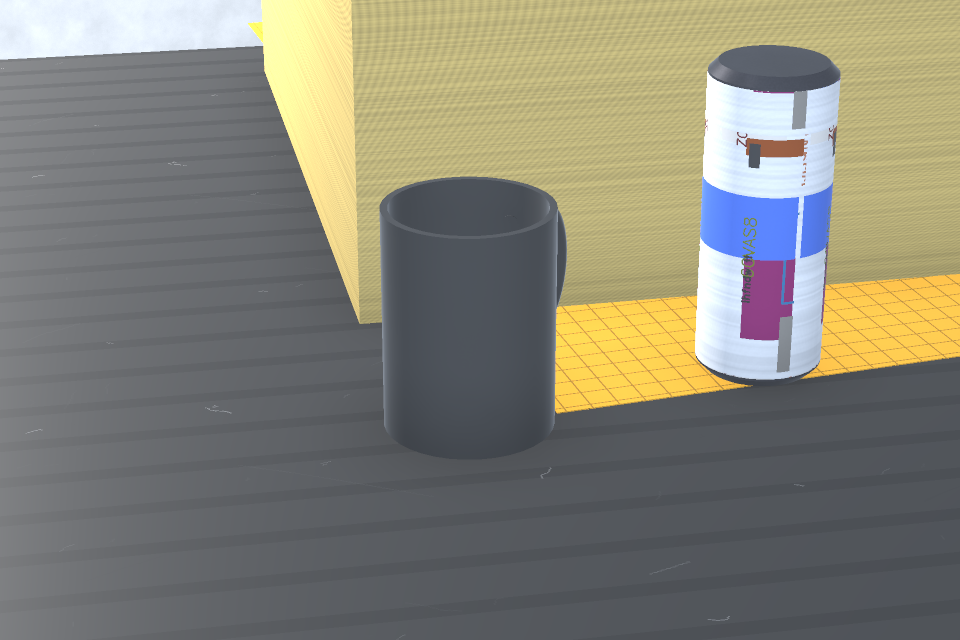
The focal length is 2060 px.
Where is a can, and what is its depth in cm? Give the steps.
Location: (766, 212)
Edges: (759, 385), (775, 45)
Apparent size = √((775 - 759)² + (385 - 45)²) = 340 px
Actual size ≈ 14.0 cm
Distance = focal length · actual size / apparent size = 2060 · 14.0 / 340 = 84.8 cm
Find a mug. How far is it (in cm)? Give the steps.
Location: (470, 315)
Edges: (473, 177), (473, 459)
Apparent size = 459 - 177 = 282 px
Actual size ≈ 11.4 cm
Distance = focal length · actual size / apparent size = 2060 · 11.4 / 282 = 83.3 cm
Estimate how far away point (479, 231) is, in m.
0.830
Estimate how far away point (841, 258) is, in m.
0.956
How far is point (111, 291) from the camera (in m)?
0.955
